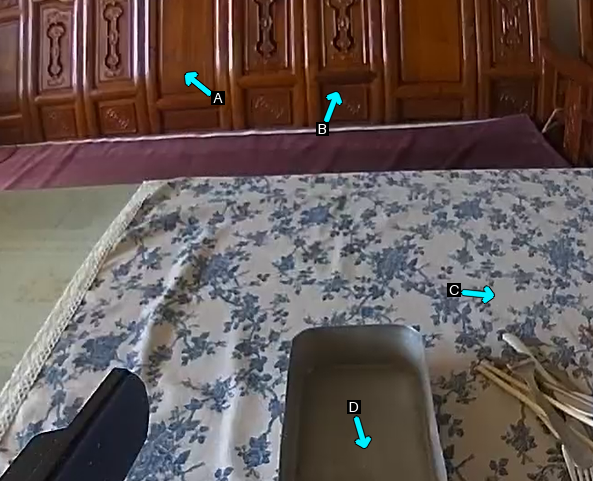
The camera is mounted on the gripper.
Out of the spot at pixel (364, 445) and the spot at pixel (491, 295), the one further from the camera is the spot at pixel (491, 295).
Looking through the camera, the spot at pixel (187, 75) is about 1.6m away.
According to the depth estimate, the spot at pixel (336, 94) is 1.5m from the camera.
